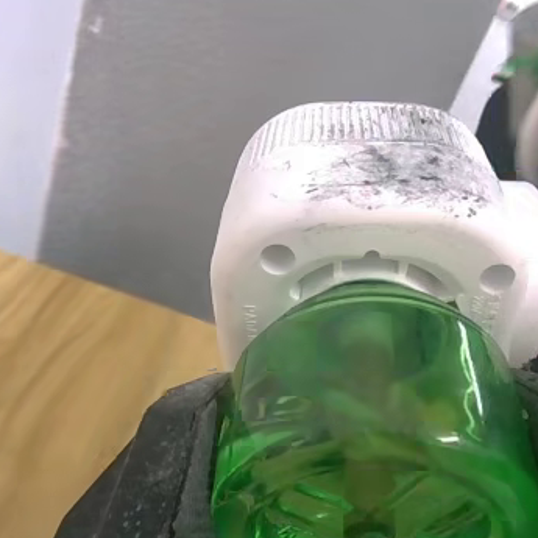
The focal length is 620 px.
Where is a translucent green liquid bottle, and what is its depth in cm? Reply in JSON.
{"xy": [375, 426], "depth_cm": 6.9}
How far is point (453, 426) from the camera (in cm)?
7.1
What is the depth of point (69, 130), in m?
0.68
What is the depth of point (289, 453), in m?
0.07
